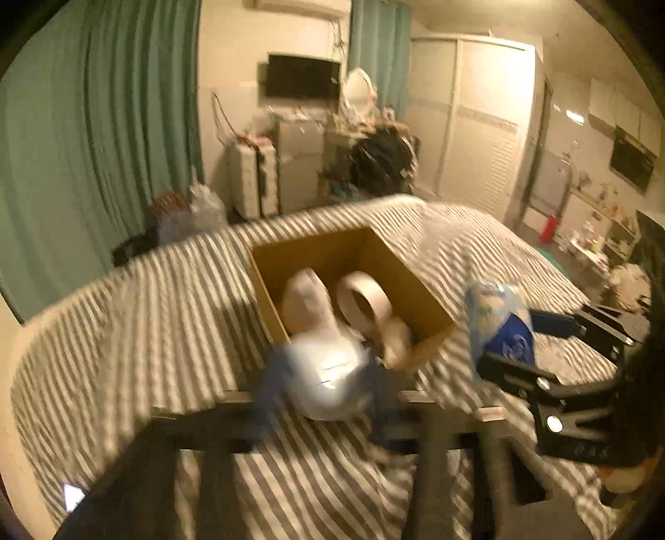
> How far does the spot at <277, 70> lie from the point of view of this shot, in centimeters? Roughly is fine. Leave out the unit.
156
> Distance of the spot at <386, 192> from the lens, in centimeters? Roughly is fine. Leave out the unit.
146
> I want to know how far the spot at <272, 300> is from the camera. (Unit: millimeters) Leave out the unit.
400
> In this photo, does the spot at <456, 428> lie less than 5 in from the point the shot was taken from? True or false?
True.
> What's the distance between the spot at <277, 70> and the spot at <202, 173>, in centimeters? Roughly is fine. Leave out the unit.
111
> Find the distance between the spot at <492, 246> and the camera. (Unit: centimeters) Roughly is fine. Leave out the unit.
48
